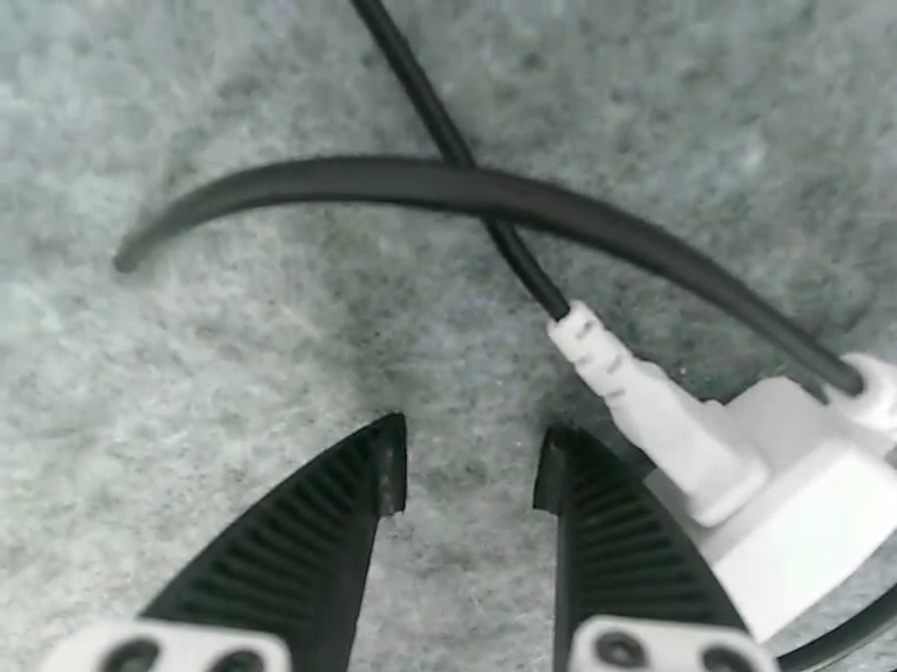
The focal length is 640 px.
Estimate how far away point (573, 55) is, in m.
0.090
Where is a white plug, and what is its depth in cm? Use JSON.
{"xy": [702, 451], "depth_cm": 9.9}
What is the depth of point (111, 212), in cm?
10.5
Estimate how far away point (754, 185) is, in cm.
10.0
